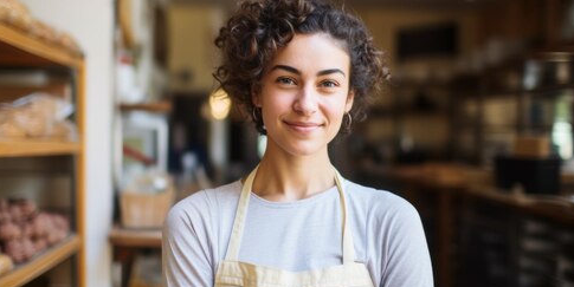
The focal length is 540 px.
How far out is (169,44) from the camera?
22.1 feet

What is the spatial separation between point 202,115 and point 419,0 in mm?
3012

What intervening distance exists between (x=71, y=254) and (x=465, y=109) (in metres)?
5.57

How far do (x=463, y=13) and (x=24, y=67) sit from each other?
614cm

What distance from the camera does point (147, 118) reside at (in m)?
3.07

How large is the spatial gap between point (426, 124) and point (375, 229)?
21.0 ft

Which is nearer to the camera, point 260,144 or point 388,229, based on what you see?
point 388,229

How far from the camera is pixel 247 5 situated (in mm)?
1223

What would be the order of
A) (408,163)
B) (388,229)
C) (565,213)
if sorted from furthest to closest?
1. (408,163)
2. (565,213)
3. (388,229)

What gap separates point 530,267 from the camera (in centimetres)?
314

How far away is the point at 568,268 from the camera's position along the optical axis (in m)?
2.83

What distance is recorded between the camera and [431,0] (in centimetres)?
649

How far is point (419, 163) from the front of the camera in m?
6.79

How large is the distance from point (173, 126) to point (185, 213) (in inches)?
233

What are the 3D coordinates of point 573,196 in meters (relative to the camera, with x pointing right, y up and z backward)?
(1.43, -0.27, -2.75)

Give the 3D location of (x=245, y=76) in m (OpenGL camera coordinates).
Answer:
(-0.09, 0.15, -1.20)

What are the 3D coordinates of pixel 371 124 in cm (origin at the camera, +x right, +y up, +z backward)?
(113, 25, -731)

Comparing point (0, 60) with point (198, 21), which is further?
point (198, 21)

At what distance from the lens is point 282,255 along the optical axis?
1144 millimetres

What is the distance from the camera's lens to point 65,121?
207 centimetres

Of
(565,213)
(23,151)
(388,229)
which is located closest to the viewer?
(388,229)

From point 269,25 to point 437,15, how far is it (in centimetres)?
653

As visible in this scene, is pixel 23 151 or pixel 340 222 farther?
pixel 23 151
